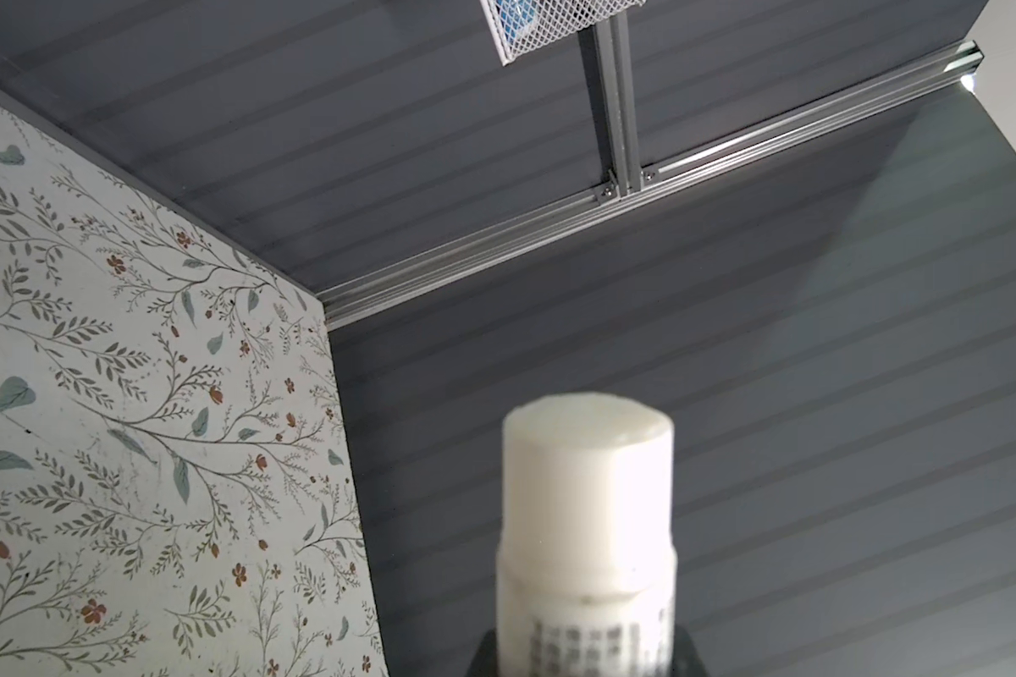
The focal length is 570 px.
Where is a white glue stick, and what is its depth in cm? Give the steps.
Pixel: (583, 557)
Edge pixels: (497, 619), (672, 619)
Span in pixels = 672 − 497 = 175 px
Actual span ≈ 2.3 cm
Depth = focal length × actual span ÷ span in pixels = 570 × 2.3 ÷ 175 = 7.5 cm
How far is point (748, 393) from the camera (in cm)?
70.0
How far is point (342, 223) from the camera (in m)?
0.69
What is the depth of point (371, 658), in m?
0.62
